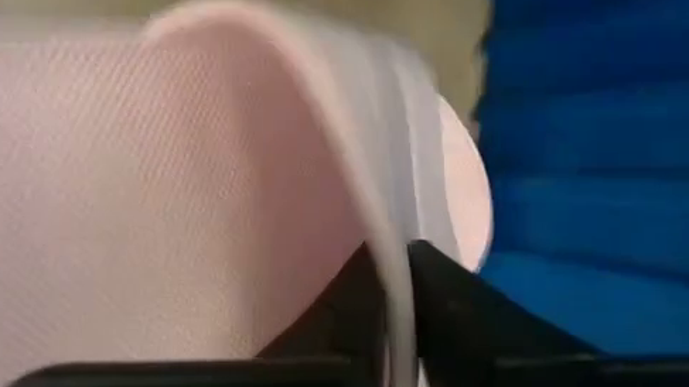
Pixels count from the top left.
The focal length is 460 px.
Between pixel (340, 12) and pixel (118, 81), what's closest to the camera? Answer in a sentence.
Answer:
When pixel (340, 12) and pixel (118, 81) are compared by distance to the camera, the closer is pixel (118, 81).
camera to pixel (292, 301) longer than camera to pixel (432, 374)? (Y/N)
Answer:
Y
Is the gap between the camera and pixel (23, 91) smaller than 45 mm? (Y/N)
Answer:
N
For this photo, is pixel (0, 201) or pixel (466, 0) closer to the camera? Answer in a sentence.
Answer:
Of pixel (0, 201) and pixel (466, 0), the lower depth value goes to pixel (0, 201).
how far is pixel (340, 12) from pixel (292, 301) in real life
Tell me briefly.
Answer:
Going straight from pixel (292, 301) to pixel (340, 12) covers 101 mm.
